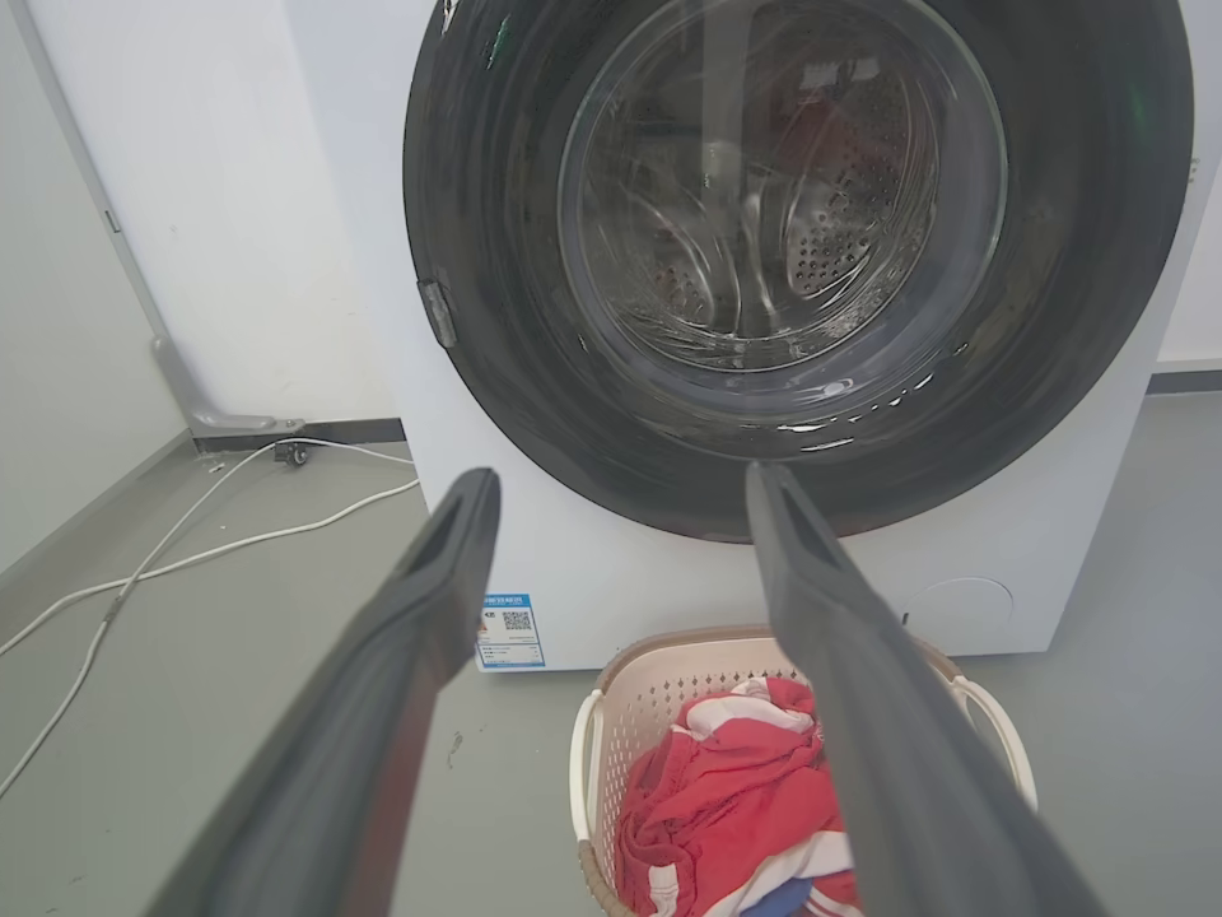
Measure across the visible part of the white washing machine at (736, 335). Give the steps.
Physical size ≈ 59.2 cm
Edges: (382, 335), (1160, 335)
Apparent size = 1160 − 382 = 778 px
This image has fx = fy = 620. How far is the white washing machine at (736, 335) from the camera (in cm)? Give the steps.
Distance = focal length × physical size / apparent size = 620 × 59.2 / 778 = 47.2 cm
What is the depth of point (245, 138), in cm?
93.7
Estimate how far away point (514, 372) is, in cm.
45.8
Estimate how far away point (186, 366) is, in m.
1.142
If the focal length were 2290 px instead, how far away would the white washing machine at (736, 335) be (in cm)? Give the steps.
Distance = focal length × physical size / apparent size = 2290 × 59.2 / 778 = 174.3 cm
